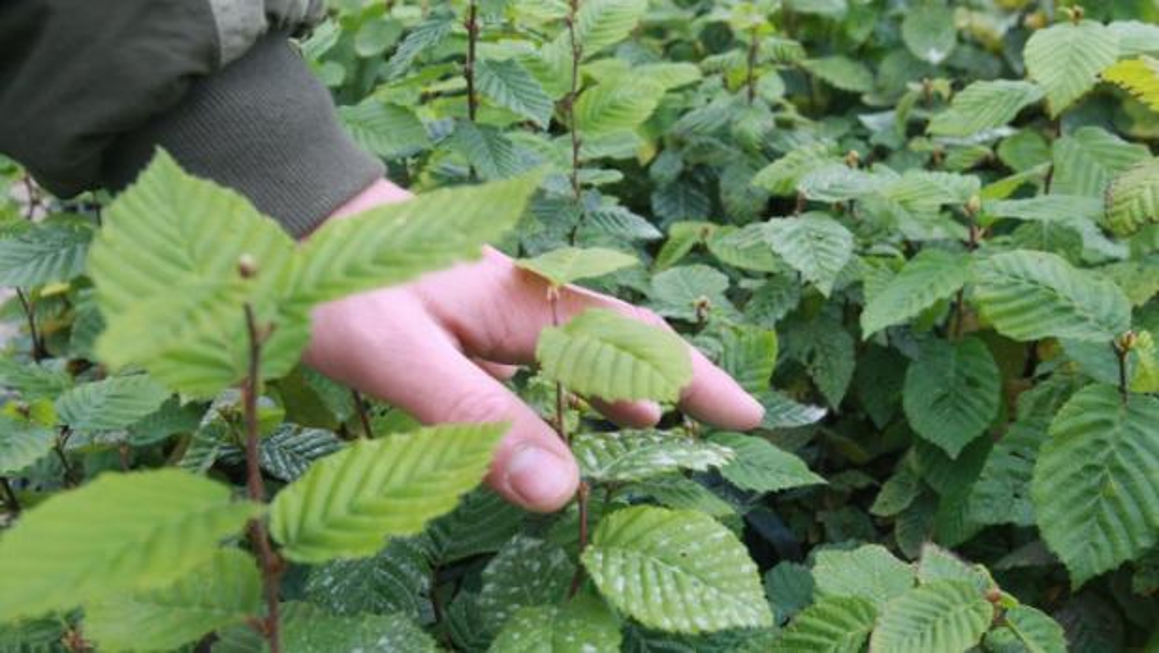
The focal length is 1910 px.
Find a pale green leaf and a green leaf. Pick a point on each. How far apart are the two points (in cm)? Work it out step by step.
Pale green leaf: pixel (379, 490), depth ≈ 49.1 cm
Green leaf: pixel (206, 279), depth ≈ 44.8 cm
Offset in the image plane ≈ 6.4 cm
Depth offset = 49.1 - 44.8 = 4.3 cm
Straight-line distance = √(offset in the image plane² + depth offset²) = √(6.4² + 4.3²) = 7.7 cm
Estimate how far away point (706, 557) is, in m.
0.580
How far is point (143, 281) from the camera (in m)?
0.464
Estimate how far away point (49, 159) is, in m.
0.658
